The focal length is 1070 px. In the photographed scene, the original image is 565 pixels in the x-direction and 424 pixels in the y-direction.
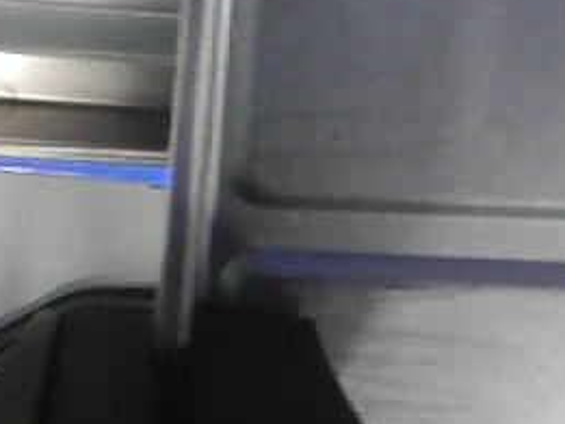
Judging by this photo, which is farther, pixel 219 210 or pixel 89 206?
pixel 89 206

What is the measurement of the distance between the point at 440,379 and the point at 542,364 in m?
0.014

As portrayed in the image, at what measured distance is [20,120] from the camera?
26.5 centimetres

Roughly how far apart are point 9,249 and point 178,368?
846 mm

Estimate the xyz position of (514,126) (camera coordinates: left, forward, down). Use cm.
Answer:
(-2.8, 13.3, -1.0)

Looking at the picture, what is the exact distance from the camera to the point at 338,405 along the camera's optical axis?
0.101 meters

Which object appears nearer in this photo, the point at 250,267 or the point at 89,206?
the point at 250,267

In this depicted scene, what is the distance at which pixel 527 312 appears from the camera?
14.2 cm

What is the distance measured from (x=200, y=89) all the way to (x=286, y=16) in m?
0.014

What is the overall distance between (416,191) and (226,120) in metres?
0.025

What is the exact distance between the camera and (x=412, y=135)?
0.130 metres

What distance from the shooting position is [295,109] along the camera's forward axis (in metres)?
0.125

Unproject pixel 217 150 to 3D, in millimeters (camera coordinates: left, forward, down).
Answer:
(7, 121, -7)

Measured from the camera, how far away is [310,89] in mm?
125

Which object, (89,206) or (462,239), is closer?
(462,239)

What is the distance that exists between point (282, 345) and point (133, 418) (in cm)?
2.0

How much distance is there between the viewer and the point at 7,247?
0.919 meters

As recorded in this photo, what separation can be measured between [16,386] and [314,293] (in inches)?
1.78

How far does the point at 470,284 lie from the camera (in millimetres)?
138

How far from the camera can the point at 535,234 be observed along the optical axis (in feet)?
0.452

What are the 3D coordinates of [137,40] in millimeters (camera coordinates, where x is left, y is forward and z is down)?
(33, 238, -39)
